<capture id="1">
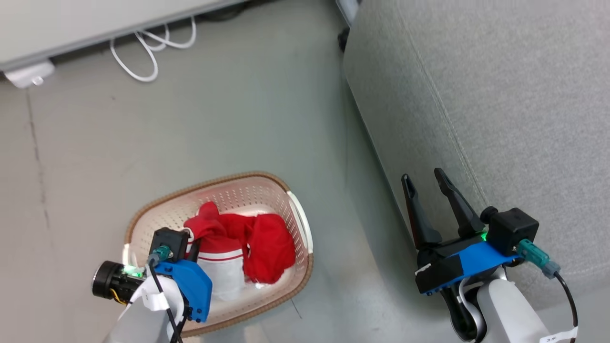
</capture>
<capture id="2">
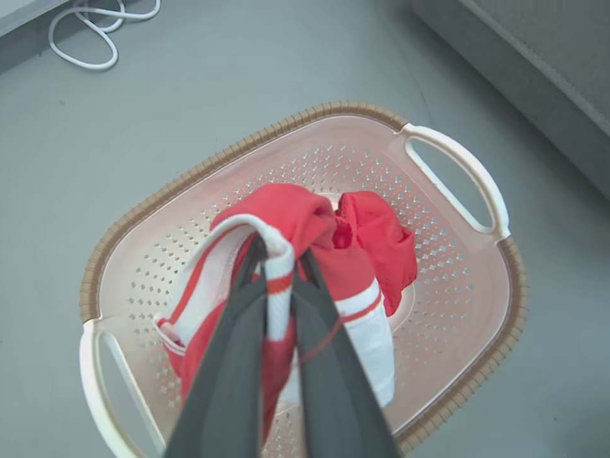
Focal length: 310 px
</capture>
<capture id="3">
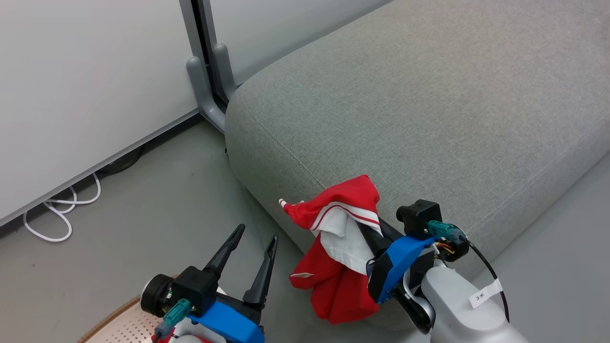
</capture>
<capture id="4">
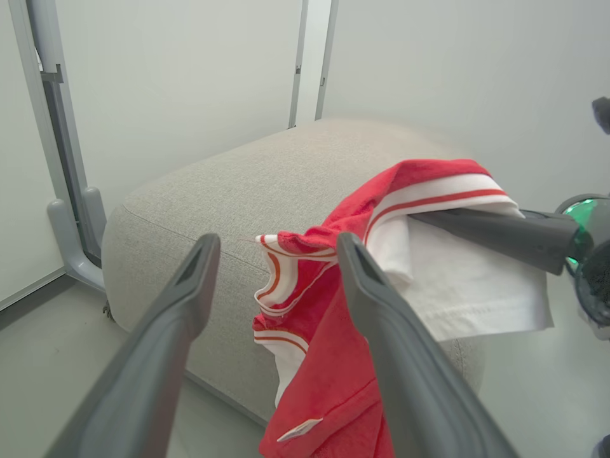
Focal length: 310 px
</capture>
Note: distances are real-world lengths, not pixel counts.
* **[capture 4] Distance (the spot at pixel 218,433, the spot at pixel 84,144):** 63.1 cm
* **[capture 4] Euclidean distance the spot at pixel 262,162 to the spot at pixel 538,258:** 47.6 cm
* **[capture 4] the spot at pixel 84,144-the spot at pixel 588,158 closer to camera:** the spot at pixel 84,144
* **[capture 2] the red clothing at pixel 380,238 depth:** 27.8 cm
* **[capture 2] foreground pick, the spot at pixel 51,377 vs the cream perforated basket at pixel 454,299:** the cream perforated basket at pixel 454,299
